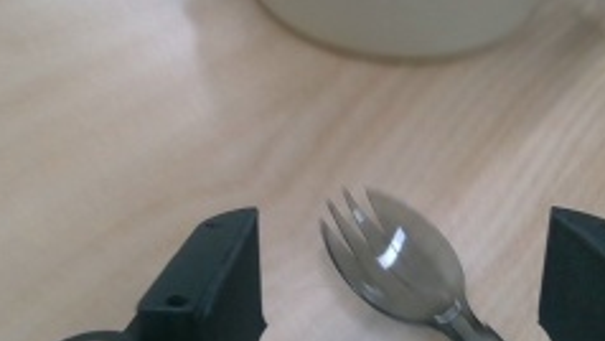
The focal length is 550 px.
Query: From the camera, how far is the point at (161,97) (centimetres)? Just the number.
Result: 20.4
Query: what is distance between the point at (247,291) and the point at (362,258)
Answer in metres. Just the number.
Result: 0.075
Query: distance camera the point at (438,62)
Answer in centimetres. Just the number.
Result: 21.6
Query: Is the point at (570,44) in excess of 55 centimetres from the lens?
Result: no
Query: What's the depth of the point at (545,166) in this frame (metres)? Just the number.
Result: 0.183
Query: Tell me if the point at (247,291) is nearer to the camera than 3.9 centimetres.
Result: no
